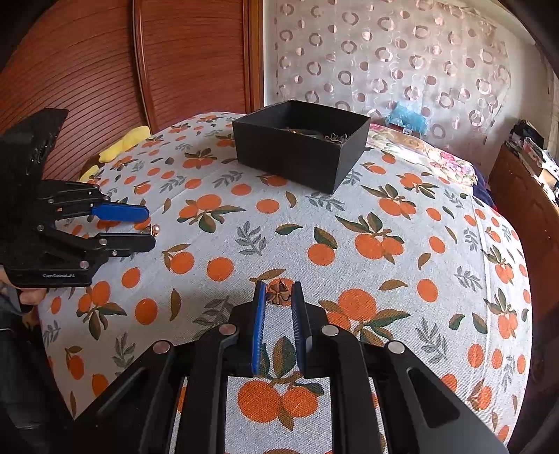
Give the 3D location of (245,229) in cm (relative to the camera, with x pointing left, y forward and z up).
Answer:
(2.8, 18.1, 0.5)

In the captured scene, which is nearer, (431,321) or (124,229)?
(431,321)

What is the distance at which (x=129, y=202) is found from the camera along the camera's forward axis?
215mm

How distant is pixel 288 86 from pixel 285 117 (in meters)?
2.079

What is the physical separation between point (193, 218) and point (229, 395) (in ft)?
0.505

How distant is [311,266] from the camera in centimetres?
15.6

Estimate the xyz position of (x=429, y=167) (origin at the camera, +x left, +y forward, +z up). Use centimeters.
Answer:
(-77.3, 85.9, 34.8)

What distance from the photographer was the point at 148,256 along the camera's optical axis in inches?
6.40

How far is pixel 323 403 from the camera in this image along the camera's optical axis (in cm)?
9.3

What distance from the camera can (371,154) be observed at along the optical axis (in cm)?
27.7

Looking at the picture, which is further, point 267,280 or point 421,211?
point 421,211

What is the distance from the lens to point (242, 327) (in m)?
0.083

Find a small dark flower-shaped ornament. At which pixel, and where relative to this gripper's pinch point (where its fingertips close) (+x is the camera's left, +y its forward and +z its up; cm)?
(278, 292), offset (0.1, 1.3, -0.2)

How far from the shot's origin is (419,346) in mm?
109

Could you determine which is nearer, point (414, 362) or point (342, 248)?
point (414, 362)

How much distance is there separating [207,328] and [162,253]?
7.9 cm

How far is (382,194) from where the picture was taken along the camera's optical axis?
21.4 cm

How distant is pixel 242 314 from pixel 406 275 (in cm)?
13.1
